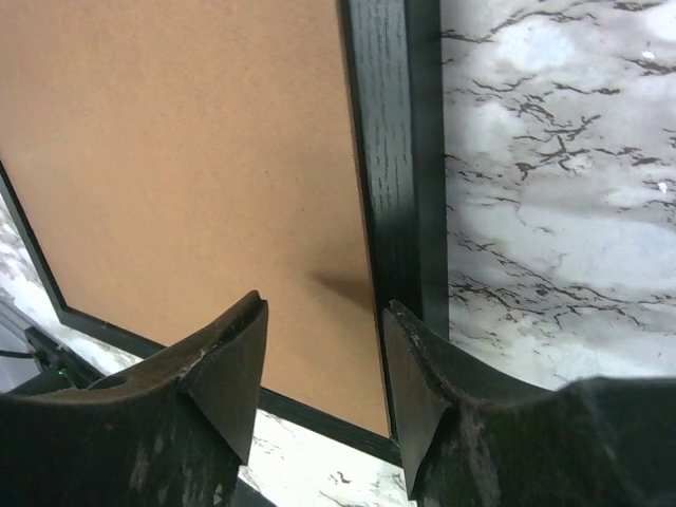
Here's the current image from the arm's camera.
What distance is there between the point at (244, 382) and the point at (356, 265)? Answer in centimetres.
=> 6.6 cm
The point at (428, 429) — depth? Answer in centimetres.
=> 7.6 cm
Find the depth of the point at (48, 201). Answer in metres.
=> 0.299 m
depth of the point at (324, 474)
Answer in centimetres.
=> 27.3 cm
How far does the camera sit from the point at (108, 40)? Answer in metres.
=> 0.188 m
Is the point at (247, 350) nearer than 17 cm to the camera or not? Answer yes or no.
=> Yes
